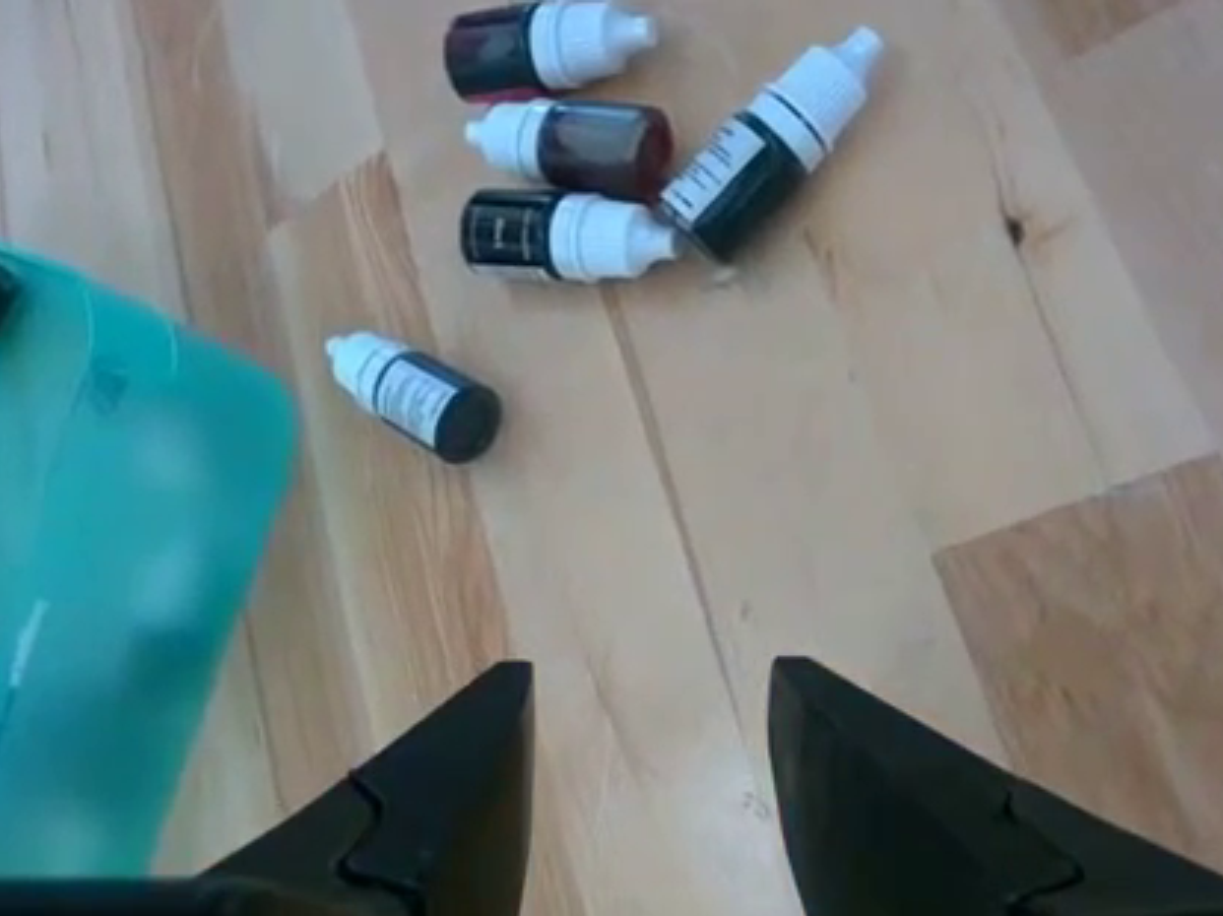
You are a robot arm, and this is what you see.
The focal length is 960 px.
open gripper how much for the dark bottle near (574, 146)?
1.6 centimeters.

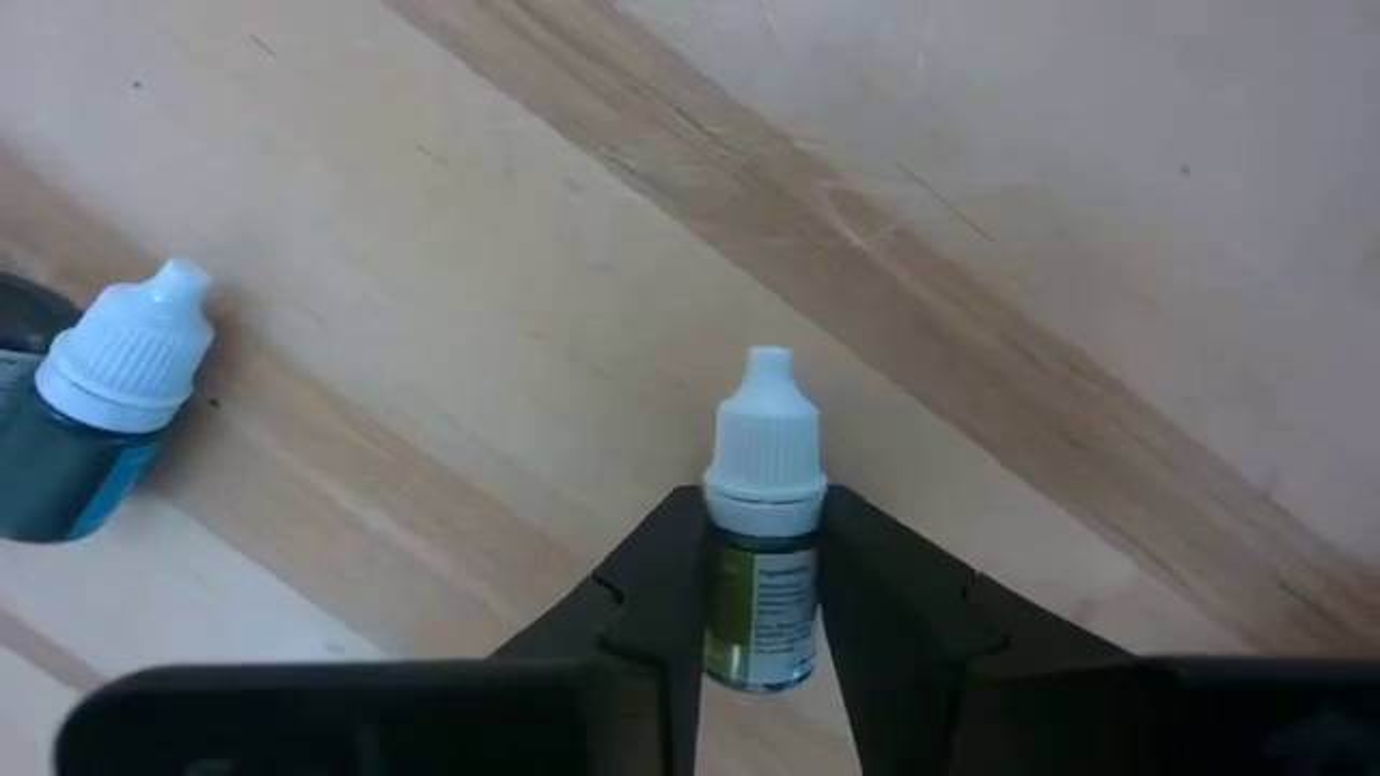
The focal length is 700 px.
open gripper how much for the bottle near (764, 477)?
1.5 centimeters.

